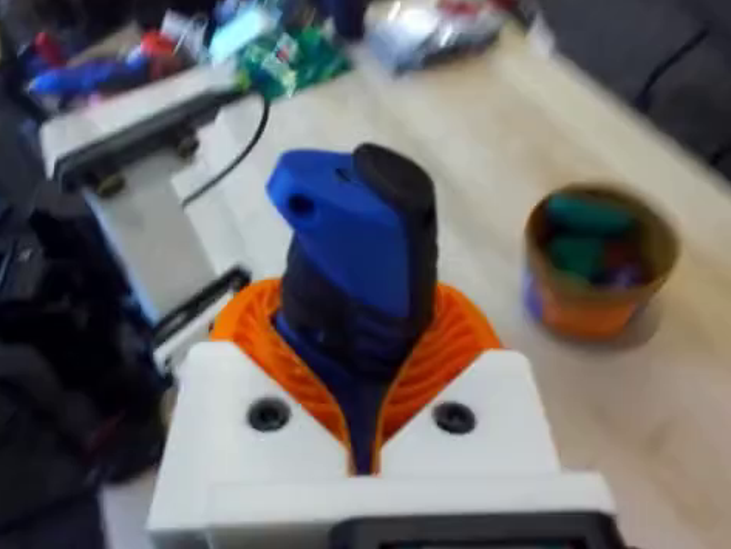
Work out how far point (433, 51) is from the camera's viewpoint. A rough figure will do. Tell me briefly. Approximately 37 inches.
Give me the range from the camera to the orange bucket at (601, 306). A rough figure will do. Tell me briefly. Around 21 inches.
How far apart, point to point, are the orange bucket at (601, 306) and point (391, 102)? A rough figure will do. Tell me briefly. About 19 inches apart.
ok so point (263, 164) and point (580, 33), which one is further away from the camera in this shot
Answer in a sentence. Point (580, 33) is further away.
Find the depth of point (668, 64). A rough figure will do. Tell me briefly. Roughly 82 inches from the viewpoint.
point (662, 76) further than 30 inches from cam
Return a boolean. True
